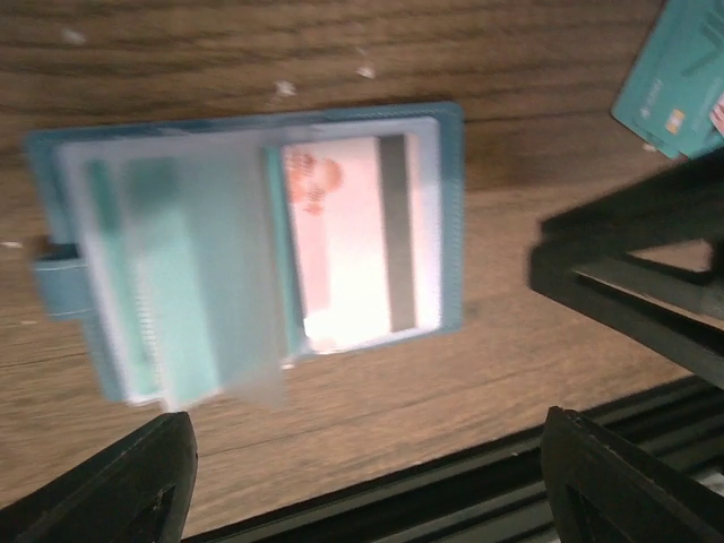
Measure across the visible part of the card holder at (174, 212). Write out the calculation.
True size ≈ 14.8 cm
Edges: (87, 272), (461, 244)
Apparent size = √((461 - 87)² + (272 - 244)²) = 375 px
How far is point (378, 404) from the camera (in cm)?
22.5
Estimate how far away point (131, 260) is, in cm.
14.9
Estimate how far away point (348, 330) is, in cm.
19.4
